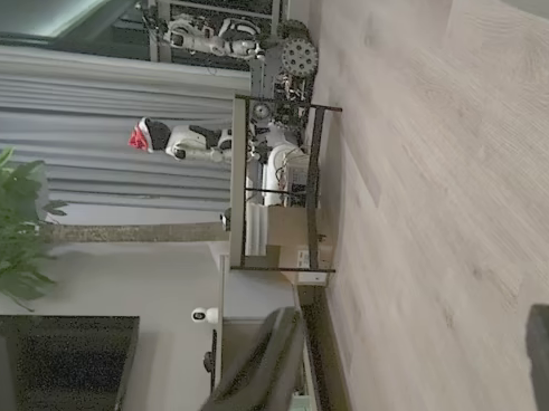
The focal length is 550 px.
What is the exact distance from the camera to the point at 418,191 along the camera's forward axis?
4.677 feet

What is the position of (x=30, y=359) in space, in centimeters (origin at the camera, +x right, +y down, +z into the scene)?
(-104.4, 68.6, 274.6)

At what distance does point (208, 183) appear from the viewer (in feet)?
13.330

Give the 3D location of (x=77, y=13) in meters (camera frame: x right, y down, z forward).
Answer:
(-1.203, -1.211, 3.996)

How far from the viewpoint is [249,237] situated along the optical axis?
271.3 centimetres

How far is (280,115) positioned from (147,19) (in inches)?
36.36

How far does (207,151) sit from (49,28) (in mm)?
1336

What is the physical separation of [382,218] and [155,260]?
1.978 metres

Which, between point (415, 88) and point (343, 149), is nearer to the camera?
point (415, 88)

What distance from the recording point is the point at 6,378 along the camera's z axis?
2655 mm

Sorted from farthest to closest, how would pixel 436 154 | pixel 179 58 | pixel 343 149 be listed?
1. pixel 179 58
2. pixel 343 149
3. pixel 436 154

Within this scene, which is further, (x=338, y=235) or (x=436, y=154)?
(x=338, y=235)

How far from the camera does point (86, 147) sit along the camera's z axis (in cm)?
404.3

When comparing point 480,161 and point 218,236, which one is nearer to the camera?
point 480,161

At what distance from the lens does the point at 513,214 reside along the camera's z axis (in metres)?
0.903

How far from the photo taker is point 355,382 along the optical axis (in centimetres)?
216.7

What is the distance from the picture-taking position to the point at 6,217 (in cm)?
371.8

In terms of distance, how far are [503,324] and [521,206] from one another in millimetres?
216

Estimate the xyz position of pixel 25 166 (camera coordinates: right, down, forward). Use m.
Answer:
(-1.488, -0.227, 3.913)

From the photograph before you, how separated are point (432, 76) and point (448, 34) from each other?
0.421ft

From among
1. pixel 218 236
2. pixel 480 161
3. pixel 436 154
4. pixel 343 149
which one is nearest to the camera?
pixel 480 161

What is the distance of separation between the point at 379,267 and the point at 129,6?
9.499ft

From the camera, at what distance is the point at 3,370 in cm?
270.9
